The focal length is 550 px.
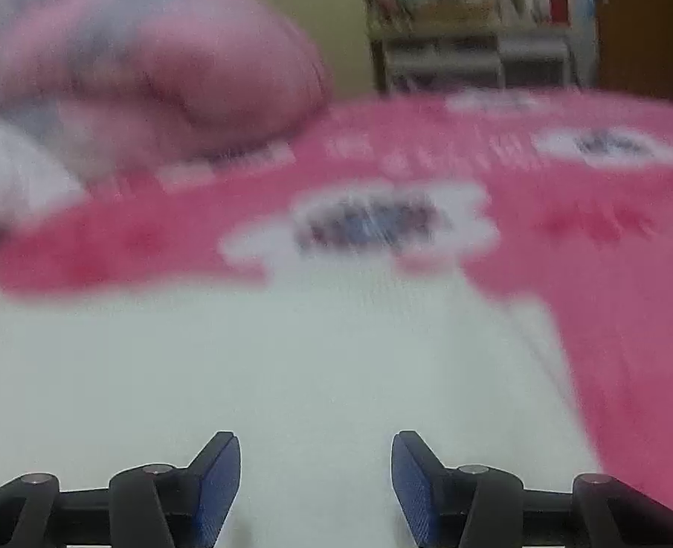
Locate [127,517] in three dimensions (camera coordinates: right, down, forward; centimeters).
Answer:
(-3.2, 3.7, 7.5)

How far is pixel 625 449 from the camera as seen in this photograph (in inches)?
8.15

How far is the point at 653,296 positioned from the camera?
0.335 metres

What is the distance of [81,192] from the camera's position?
2.706 feet

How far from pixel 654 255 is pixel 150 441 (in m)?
0.389

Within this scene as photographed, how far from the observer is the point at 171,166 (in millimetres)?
852

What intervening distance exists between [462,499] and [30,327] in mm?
334

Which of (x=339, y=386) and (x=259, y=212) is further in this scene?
(x=259, y=212)

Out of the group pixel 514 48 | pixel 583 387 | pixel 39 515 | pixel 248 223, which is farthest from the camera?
pixel 514 48

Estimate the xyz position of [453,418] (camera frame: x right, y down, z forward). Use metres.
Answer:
(0.045, 0.055, 0.205)

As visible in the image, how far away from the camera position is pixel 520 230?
468 mm

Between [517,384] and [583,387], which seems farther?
[583,387]

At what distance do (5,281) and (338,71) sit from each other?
1.867m

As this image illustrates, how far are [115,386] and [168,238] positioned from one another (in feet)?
1.082

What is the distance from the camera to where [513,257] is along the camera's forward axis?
418 millimetres

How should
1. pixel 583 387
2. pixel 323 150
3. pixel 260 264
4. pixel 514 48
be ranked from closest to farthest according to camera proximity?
pixel 583 387 < pixel 260 264 < pixel 323 150 < pixel 514 48

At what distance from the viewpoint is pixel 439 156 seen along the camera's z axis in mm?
703

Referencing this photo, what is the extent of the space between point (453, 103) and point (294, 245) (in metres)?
0.802

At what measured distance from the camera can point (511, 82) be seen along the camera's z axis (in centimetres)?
208.4

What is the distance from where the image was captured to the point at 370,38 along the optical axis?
212.0cm

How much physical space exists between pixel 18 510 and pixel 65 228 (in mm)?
682

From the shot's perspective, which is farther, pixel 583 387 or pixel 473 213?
pixel 473 213

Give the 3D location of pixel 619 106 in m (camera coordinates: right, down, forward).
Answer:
(0.609, -0.368, 1.055)
